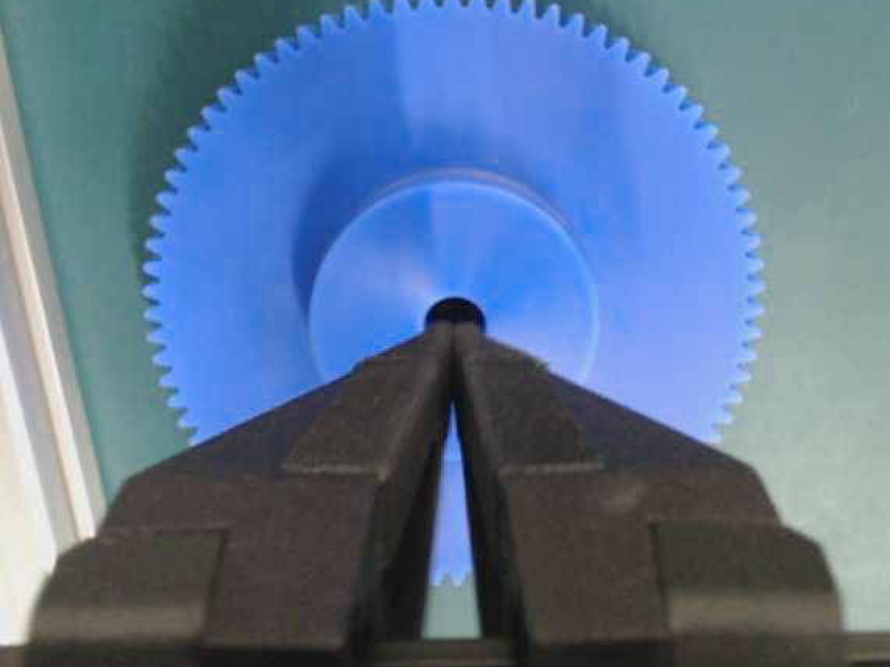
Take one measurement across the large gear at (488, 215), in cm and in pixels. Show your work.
Real size ≈ 12.3 cm
Opposite edges: (153, 215), (752, 215)
Apparent size = 752 − 153 = 599 px
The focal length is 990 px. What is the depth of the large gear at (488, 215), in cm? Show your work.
Depth = focal length × real size / apparent size = 990 × 12.3 / 599 = 20.3 cm
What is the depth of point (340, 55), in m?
0.194
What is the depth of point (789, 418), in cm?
23.1
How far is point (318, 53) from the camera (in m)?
0.194
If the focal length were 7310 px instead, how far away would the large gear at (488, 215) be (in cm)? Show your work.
Depth = focal length × real size / apparent size = 7310 × 12.3 / 599 = 150.1 cm
